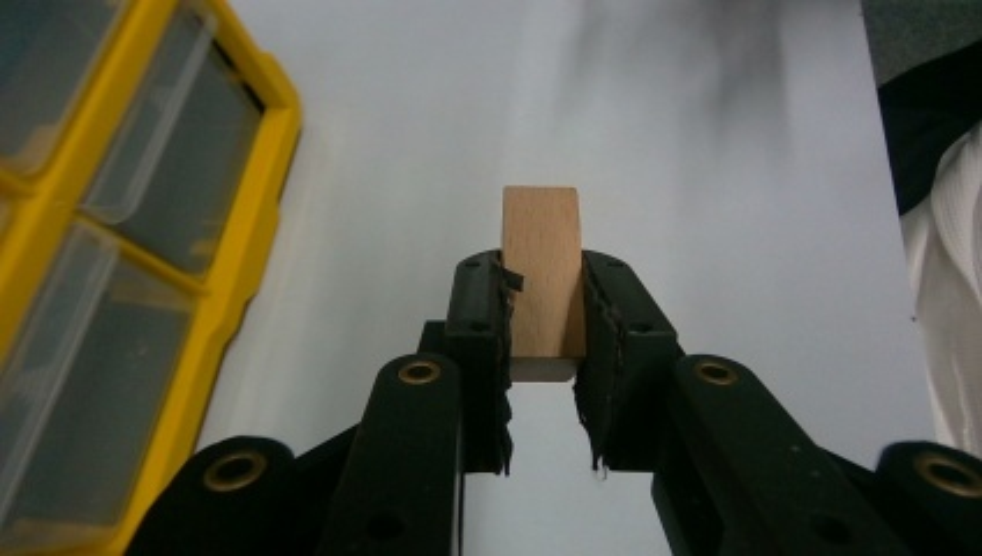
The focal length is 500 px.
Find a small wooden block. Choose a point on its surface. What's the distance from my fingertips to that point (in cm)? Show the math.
Where the fingertips would meet: at (533, 311), depth ≈ 11.4 cm
Small wooden block: at (540, 230), depth ≈ 9.3 cm
Ahead = object depth - fingertip depth = 9.3 - 11.4 = -2.1 cm
Right of the fingertips ≈ 0.0 cm
Down from the fingertips ≈ -1.6 cm
Distance = √(ahead² + right² + down²) = √((-2.1)² + 0.0² + (-1.6)²) = 2.6 cm
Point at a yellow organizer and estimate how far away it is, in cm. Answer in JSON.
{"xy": [151, 105], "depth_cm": 20.7}
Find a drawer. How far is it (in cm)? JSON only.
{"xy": [86, 371], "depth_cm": 19.5}
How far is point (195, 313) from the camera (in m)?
0.251
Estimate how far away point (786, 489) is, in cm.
4.9
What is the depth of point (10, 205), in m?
0.165
